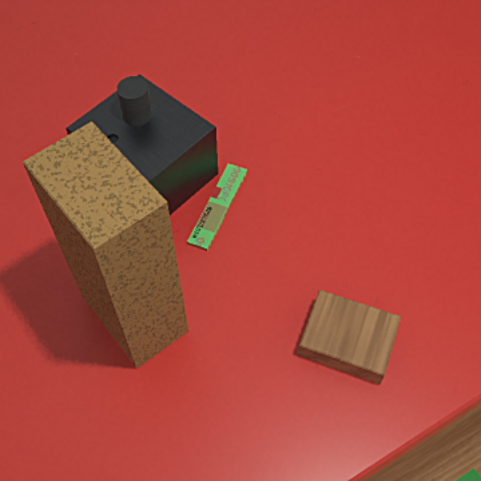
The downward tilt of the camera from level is 58°.
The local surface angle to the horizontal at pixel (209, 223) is 1°.
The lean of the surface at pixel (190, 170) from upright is 0°.
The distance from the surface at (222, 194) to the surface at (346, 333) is 13 centimeters.
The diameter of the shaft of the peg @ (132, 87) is 2 centimeters.
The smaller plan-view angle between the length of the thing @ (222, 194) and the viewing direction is 22°.
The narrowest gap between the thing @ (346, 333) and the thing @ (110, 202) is 7 centimeters.
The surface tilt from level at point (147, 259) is 90°.
